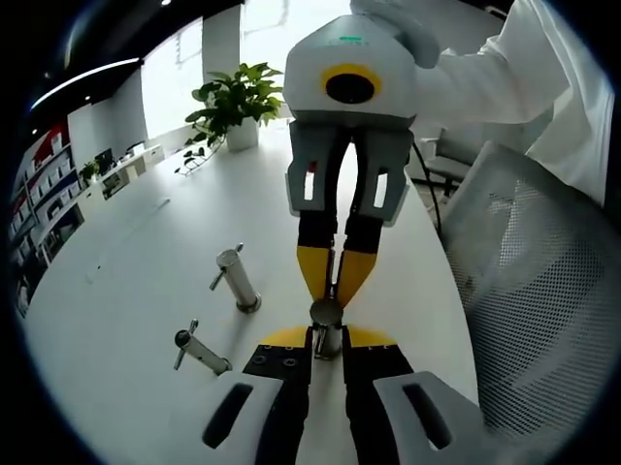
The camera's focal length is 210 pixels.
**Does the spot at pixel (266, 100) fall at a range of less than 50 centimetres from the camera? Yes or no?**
no

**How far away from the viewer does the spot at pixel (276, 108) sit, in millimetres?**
685 millimetres from the camera.

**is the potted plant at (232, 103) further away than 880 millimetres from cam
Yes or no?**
no

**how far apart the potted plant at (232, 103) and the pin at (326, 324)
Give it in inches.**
Looks like 30.5 inches.

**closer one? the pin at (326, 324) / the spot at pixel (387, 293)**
The pin at (326, 324), by the look of it.

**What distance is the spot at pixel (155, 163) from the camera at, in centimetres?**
Its depth is about 215.7 centimetres.

